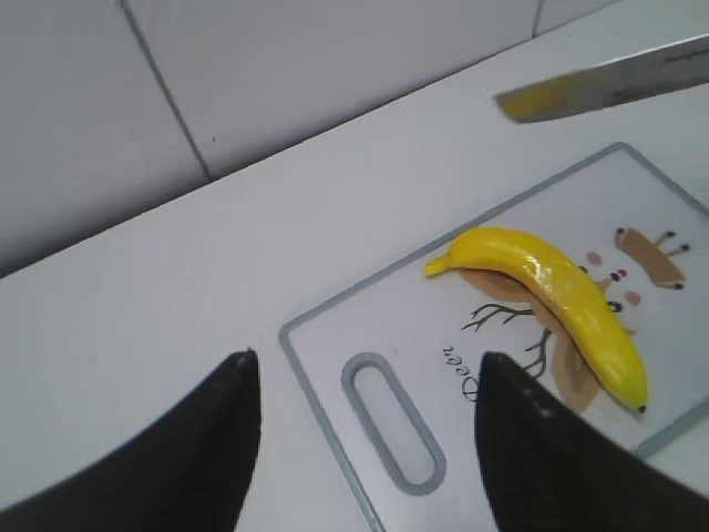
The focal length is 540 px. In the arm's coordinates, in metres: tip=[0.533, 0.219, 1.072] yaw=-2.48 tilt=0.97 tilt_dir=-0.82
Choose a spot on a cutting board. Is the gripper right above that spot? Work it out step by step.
Cutting board: at (384, 355)
Spot straight below the gripper: below the image
Gap right in the image: about -0.018 m
Gap up in the image: about 0.136 m
Image right, in the arm's axes = (cos(yaw), sin(yaw)) = (cos(-2.48), sin(-2.48)) = (-0.789, -0.614)
Image up, in the arm's axes = (-sin(yaw), cos(yaw)) = (0.614, -0.789)
Move = gap right * image right + gap up * image up = -0.018 * (-0.789, -0.614) + 0.136 * (0.614, -0.789) = (0.098, -0.096) m
Target = tip + move = (0.533, 0.219) + (0.098, -0.096) = (0.631, 0.123) m
Distance to move = sqrt(0.098^2 + (-0.096)^2) = 0.137 m
Lined up (within 0.02 m)? 0.137 >= 0.02, so no
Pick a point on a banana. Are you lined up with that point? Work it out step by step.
Banana: at (517, 254)
Spot straight below the gripper: below the image
Gap right in the image: about 0.091 m
Gap up in the image: about 0.202 m
Image right, in the arm's axes = (cos(yaw), sin(yaw)) = (cos(-2.48), sin(-2.48)) = (-0.789, -0.614)
Image up, in the arm's axes = (-sin(yaw), cos(yaw)) = (0.614, -0.789)
Move = gap right * image right + gap up * image up = 0.091 * (-0.789, -0.614) + 0.202 * (0.614, -0.789) = (0.052, -0.215) m
Target = tip + move = (0.533, 0.219) + (0.052, -0.215) = (0.585, 0.004) m
Distance to move = sqrt(0.052^2 + (-0.215)^2) = 0.221 m
Lined up (within 0.02 m)? 0.221 >= 0.02, so no
